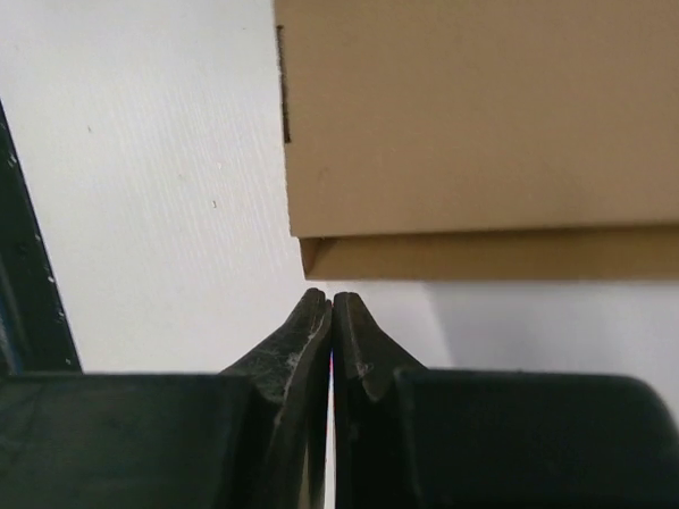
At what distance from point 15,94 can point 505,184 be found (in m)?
0.313

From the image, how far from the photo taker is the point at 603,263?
17.4 centimetres

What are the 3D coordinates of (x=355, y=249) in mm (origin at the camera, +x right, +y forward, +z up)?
(8, 207, 2)

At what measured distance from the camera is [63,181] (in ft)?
0.943

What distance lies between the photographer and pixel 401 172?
0.579ft

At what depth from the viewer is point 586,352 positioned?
0.628ft

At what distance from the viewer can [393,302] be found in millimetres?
219

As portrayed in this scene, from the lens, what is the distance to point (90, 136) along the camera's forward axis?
273 millimetres

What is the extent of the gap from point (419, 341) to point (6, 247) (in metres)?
0.292

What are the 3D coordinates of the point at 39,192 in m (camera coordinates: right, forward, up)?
(-0.200, 0.297, 0.041)

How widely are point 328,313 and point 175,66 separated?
192 mm

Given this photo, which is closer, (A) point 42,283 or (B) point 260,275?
(B) point 260,275

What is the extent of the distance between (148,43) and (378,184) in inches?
6.53

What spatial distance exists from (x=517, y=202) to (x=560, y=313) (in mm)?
60

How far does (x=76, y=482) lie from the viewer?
0.100 feet

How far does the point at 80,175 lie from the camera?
11.06 inches

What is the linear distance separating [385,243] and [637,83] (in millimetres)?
109

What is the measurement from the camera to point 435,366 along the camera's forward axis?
0.217 m

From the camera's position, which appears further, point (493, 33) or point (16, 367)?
point (16, 367)

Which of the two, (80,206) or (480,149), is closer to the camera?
(480,149)

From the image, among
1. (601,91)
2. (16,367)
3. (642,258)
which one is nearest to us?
(601,91)

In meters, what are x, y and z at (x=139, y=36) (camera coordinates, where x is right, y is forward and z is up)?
(-0.112, 0.249, 0.122)

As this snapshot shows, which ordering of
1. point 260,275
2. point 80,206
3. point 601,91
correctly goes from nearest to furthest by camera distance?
point 601,91, point 260,275, point 80,206
